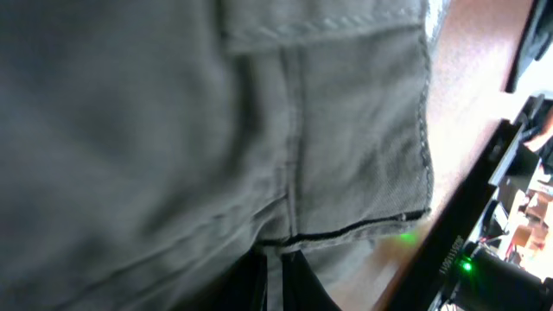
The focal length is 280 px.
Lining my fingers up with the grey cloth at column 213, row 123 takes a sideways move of 1.7 centimeters left.
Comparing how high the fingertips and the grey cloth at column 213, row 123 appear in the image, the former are lower.
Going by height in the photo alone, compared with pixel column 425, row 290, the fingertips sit higher.
